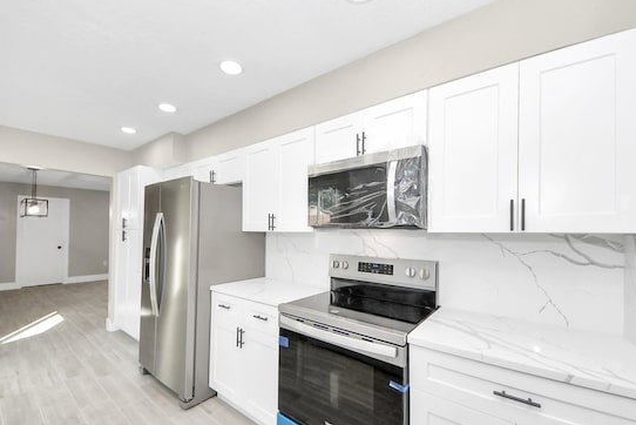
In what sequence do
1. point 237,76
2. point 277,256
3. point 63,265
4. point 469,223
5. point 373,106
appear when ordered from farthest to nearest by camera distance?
point 63,265
point 277,256
point 237,76
point 373,106
point 469,223

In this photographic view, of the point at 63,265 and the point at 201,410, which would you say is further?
the point at 63,265

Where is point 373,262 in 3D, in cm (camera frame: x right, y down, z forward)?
(39, 37, 207)

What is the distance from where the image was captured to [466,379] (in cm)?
120

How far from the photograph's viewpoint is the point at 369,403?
1401 millimetres

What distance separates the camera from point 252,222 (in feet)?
8.33

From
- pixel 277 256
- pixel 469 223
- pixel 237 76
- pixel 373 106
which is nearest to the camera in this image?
pixel 469 223

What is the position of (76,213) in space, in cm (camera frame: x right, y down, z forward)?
(-656, 3, 735)

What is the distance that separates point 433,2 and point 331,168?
40.7 inches

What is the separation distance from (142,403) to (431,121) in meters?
3.04

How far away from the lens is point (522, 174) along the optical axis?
4.68 feet

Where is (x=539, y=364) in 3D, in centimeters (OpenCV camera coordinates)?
(81, 56, 108)

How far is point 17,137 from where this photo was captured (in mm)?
3227

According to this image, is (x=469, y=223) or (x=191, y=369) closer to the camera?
(x=469, y=223)

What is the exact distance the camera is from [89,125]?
10.5ft

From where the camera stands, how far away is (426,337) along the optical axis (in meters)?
1.30

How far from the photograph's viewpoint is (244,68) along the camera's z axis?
86.0 inches

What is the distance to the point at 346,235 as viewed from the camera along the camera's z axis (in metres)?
2.30

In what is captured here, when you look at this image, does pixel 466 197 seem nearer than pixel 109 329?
Yes

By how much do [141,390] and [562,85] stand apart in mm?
3634

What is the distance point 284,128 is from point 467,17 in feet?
4.72

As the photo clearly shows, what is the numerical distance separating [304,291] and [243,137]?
164 centimetres

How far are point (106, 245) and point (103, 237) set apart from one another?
250 mm
